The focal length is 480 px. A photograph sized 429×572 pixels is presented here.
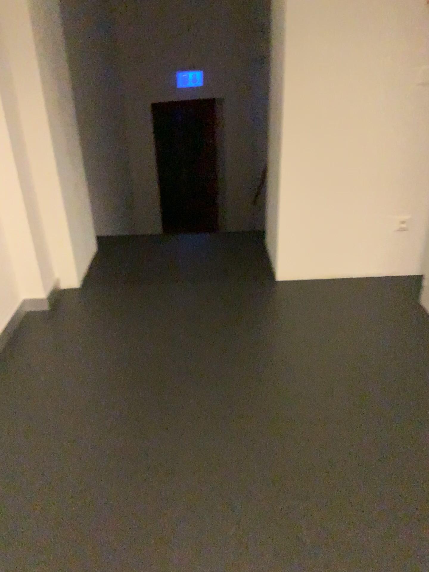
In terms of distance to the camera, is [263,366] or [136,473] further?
[263,366]

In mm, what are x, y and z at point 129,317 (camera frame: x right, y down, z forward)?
(-459, 205, 2615)

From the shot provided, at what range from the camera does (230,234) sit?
368 cm

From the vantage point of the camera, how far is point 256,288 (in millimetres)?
2863

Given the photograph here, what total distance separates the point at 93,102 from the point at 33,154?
197 cm

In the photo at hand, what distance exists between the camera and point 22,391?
2.08 m

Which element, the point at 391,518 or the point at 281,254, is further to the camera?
the point at 281,254

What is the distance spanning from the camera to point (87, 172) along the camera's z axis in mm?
4207

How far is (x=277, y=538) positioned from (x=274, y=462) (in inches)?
11.5

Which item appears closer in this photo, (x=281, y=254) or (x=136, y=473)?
(x=136, y=473)

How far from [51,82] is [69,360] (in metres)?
1.46

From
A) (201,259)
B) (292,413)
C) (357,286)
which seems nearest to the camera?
(292,413)

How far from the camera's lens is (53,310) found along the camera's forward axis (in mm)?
2670

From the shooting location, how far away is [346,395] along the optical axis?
2008 mm

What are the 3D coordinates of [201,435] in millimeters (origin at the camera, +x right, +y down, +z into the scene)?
(-48, 596, 1829)

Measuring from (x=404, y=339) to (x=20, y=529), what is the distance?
6.02 feet

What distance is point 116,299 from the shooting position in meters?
2.79

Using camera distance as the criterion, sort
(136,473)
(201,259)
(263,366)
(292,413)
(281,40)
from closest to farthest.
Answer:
(136,473)
(292,413)
(263,366)
(281,40)
(201,259)

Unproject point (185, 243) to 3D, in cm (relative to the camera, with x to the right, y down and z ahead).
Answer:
(-21, -27, 355)

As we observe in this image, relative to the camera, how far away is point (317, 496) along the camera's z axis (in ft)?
5.15

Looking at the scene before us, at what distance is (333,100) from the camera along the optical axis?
249 cm

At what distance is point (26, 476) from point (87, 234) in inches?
74.1

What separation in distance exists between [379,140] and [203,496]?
2.01 metres
